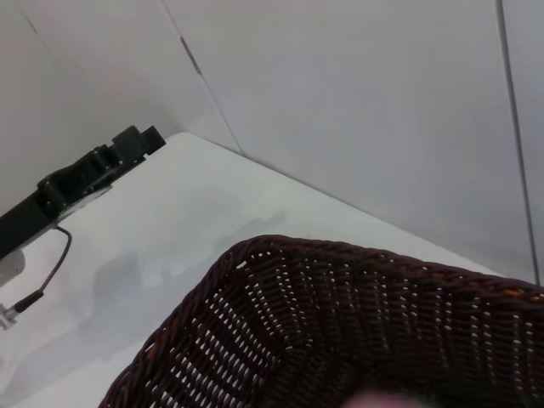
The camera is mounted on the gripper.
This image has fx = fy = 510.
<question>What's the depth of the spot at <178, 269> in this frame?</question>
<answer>It's roughly 58.3 centimetres from the lens.</answer>
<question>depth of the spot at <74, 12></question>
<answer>80.0 centimetres from the camera.</answer>
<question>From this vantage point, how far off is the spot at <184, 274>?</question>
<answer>It's 57.1 centimetres away.</answer>
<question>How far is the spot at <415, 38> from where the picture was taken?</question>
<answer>Maybe 28.4 centimetres.</answer>
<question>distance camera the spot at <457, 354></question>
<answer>It's about 30.1 centimetres away.</answer>
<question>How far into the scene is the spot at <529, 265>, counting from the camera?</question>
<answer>About 34.4 centimetres from the camera.</answer>
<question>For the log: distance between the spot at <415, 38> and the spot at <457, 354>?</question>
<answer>Close to 18.1 centimetres.</answer>
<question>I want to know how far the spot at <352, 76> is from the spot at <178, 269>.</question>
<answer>Straight line: 32.4 centimetres.</answer>
